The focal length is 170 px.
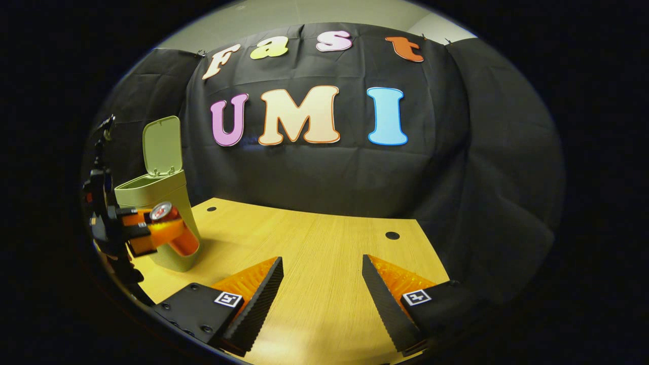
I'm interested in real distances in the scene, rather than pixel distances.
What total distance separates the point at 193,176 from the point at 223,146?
1.218 ft

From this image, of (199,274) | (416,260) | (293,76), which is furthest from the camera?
(293,76)

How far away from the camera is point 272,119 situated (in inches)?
25.15

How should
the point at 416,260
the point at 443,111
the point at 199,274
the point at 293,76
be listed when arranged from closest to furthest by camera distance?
the point at 199,274, the point at 416,260, the point at 443,111, the point at 293,76

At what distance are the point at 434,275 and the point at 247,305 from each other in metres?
0.468

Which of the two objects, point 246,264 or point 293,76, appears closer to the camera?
point 246,264

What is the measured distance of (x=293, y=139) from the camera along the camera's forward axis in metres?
0.651

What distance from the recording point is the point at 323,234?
56.7 centimetres

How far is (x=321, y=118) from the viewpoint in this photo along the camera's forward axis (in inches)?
23.54

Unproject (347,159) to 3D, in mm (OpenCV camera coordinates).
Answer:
(109, -172, 632)

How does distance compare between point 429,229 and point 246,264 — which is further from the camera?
point 429,229

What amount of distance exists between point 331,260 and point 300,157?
0.468 meters

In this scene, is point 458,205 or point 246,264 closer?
point 246,264

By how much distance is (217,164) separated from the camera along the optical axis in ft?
2.551

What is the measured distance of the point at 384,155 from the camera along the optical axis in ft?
1.939

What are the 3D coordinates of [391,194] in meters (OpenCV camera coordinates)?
(0.294, -0.020, 0.640)

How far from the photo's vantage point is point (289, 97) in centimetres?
59.2

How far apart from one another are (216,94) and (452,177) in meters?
1.308

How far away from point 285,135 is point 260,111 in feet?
0.651

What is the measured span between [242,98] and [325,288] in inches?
37.01

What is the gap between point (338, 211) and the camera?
0.720 metres

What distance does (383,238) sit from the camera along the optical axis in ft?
1.758

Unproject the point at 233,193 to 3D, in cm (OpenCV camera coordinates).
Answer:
(-46.4, -3.0, 81.8)
